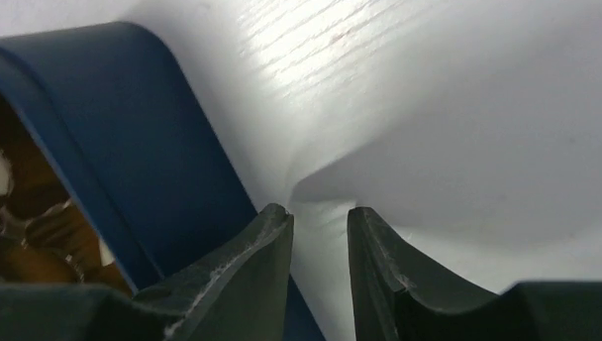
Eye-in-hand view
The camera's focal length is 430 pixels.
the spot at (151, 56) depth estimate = 14.4 cm
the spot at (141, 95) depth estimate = 13.5 cm
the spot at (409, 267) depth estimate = 8.9 cm
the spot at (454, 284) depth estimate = 7.9 cm
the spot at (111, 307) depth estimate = 3.6 cm
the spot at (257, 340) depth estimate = 9.0 cm
